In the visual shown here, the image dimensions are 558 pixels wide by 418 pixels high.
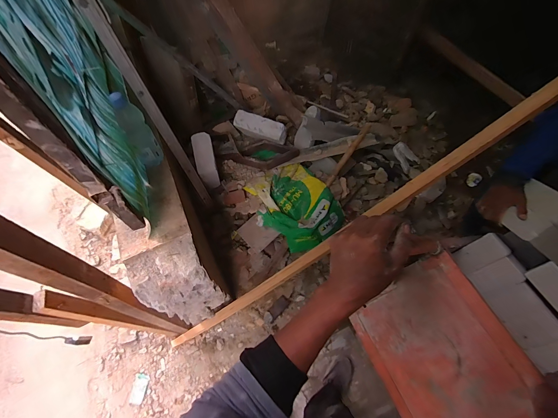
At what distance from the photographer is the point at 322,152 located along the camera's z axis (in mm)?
1277

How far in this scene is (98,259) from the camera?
1647 mm

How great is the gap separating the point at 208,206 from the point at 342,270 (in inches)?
36.49

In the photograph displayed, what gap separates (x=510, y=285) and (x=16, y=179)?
2638mm

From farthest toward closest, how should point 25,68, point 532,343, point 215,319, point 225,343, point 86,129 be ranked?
point 225,343
point 215,319
point 532,343
point 86,129
point 25,68

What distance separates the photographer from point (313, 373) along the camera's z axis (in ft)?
4.293

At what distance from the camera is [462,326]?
25.37 inches

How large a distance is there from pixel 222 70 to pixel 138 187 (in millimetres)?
760

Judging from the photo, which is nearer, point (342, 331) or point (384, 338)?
point (384, 338)

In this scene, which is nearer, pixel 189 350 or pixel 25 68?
pixel 25 68

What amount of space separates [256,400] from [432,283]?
0.542 m

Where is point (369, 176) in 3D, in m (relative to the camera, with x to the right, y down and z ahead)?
(0.476, -0.171, 1.454)

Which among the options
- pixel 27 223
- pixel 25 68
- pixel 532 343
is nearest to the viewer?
pixel 25 68

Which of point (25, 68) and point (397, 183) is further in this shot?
point (397, 183)

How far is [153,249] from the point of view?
2.382ft

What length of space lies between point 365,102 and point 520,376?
1.860 m

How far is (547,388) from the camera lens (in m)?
0.549

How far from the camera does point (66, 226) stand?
170.1cm

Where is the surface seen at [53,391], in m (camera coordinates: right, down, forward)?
(-1.057, 0.857, 1.303)

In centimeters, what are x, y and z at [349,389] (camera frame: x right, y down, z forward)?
(32.7, 83.3, 128.2)

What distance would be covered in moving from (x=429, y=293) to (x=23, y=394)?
1794mm

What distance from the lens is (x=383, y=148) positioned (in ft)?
5.611

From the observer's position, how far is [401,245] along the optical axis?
37.9cm
